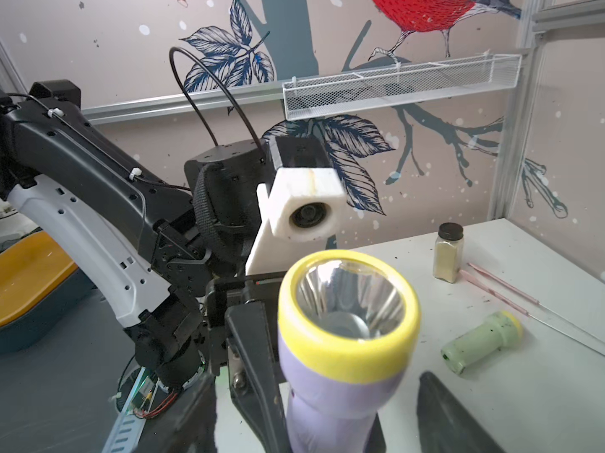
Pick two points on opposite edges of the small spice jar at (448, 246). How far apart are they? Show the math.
Physical size ≈ 10.9 cm
Edges: (444, 280), (452, 222)
Apparent size = √((452 − 444)² + (280 − 222)²) = 59 px
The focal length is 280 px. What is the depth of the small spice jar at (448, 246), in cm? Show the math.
Depth = focal length × physical size ÷ apparent size = 280 × 10.9 ÷ 59 = 51.7 cm
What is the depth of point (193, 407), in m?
0.078
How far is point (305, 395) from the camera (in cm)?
8.6
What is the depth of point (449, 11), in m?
0.567
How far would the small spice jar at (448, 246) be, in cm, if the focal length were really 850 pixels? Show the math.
Depth = focal length × physical size ÷ apparent size = 850 × 10.9 ÷ 59 = 157.0 cm
